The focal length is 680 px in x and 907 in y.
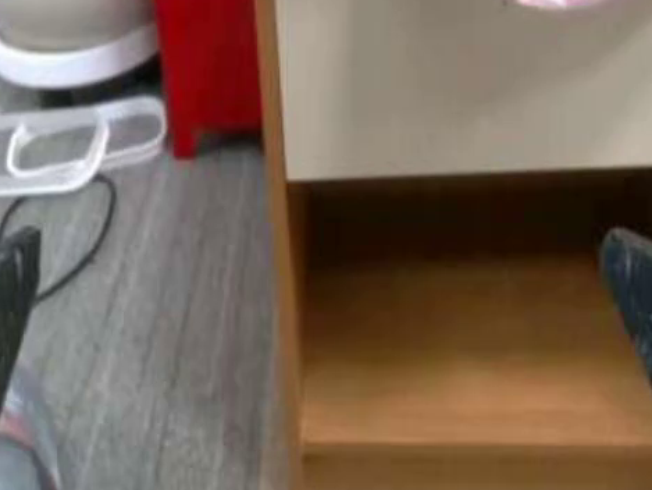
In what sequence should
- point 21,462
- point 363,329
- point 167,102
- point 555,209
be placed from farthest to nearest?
point 167,102, point 555,209, point 363,329, point 21,462

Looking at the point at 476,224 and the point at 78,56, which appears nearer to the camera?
the point at 476,224

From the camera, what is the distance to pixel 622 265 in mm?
121

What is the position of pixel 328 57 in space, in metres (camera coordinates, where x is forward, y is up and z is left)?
(0.431, 0.089, -0.001)

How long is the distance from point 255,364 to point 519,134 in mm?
397

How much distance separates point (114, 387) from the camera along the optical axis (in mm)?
740

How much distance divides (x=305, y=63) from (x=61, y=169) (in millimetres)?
708

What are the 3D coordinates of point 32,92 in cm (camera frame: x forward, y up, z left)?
(118.6, 20.9, 53.7)

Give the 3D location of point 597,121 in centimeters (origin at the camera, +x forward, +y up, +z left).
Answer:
(45.2, 5.9, -17.3)

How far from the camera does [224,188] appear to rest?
97.7 centimetres

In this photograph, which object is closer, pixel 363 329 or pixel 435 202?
pixel 363 329

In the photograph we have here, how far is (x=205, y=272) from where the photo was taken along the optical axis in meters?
0.86

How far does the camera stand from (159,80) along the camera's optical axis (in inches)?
46.70

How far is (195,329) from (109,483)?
0.18m

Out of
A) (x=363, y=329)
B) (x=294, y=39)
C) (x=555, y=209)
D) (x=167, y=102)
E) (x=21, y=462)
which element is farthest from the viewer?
(x=167, y=102)

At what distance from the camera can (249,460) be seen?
26.60 inches

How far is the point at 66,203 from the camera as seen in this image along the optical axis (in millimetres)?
966

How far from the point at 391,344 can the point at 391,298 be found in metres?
0.05

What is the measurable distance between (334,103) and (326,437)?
0.823ft

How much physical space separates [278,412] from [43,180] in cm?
51.8

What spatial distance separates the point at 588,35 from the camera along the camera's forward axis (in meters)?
0.42

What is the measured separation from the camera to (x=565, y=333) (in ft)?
2.22

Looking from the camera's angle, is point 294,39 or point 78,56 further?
point 78,56
